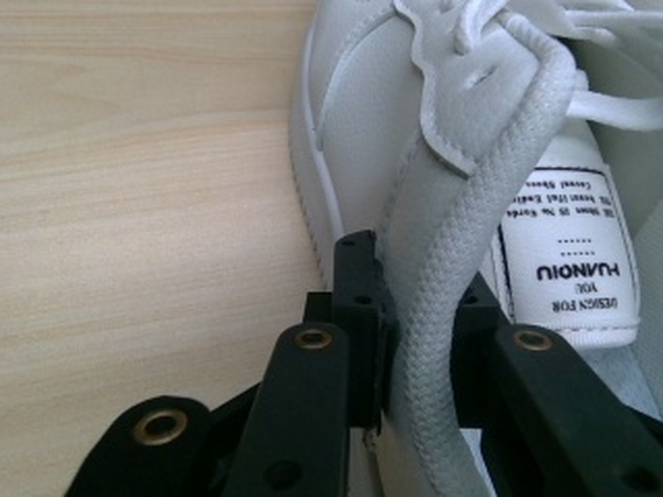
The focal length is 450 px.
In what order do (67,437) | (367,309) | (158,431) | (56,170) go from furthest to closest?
(56,170) > (67,437) > (367,309) > (158,431)

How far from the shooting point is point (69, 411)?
0.427 feet

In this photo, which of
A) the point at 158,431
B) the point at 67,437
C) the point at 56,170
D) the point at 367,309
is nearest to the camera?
the point at 158,431

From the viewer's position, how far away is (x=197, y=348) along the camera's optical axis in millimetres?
143

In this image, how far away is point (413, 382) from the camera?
0.261ft

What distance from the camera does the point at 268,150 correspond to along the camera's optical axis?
0.181 metres

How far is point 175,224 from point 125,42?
92 millimetres

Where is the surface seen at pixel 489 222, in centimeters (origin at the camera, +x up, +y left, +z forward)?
(0.5, -2.8, 7.7)

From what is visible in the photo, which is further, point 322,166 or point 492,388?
point 322,166

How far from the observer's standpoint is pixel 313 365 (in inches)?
2.65

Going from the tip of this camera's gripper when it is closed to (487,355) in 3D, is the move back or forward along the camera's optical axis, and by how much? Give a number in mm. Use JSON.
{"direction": "back", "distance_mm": 35}

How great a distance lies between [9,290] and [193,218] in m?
0.059

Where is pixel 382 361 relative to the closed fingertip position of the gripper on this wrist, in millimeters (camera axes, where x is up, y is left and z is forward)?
(-15, 7, -29)

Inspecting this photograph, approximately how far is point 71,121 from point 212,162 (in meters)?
0.055

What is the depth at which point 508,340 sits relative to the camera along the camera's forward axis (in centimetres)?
7.2

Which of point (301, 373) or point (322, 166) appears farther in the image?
point (322, 166)

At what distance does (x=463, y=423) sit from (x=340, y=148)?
0.091 m

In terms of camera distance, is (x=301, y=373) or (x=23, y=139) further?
(x=23, y=139)

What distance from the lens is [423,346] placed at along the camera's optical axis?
79 mm

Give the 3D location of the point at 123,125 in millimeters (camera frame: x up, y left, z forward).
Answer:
(47, 80, 176)

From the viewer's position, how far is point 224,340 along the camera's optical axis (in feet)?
0.476

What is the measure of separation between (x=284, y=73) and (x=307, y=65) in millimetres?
26

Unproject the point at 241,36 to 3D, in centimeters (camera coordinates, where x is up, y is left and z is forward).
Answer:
(9.7, 4.1, 20.7)

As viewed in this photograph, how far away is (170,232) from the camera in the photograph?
15.9 centimetres

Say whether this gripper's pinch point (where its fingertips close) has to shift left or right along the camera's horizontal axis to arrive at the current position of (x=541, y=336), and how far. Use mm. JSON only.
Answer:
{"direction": "right", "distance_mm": 19}

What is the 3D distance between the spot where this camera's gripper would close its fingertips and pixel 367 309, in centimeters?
3.3

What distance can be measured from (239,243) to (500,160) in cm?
10.6
